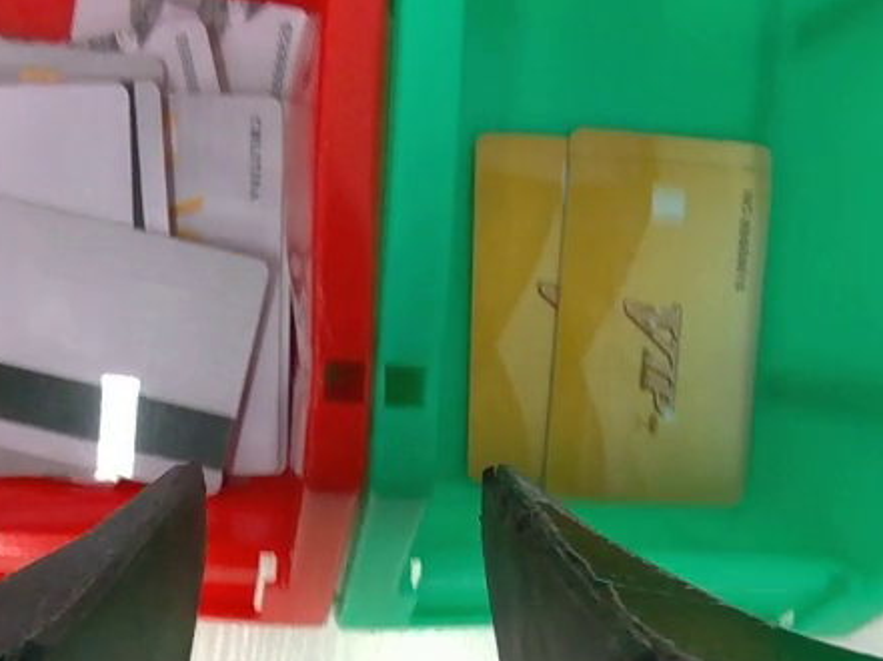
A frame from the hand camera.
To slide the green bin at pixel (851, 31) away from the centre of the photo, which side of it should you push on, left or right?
left
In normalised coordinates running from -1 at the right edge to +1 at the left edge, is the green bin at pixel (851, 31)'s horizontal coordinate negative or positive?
negative
